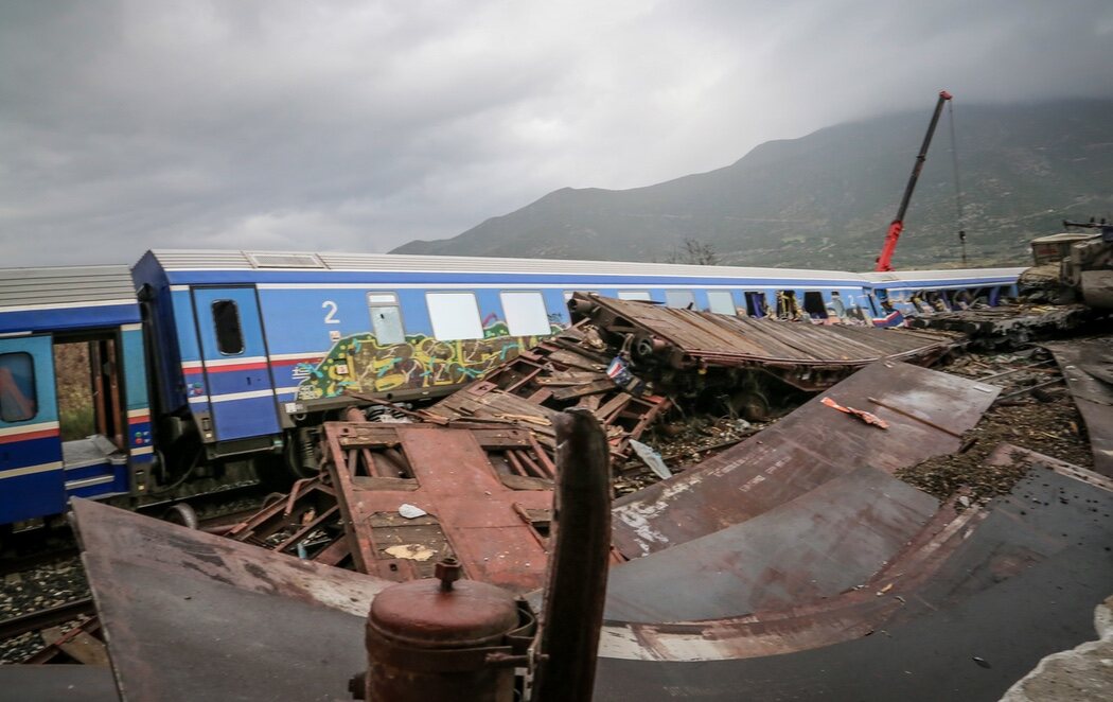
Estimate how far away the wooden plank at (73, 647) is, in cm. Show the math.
Edge pixels: (44, 630), (108, 662)
Physical size ≈ 42.6 cm
Size in pixels = sqrt((108 - 44)^2 + (662 - 630)^2) = 72 px
Focal length ≈ 600 px
Depth = focal length * physical size / size in pixels = 600 * 42.6 / 72 = 355.0 cm
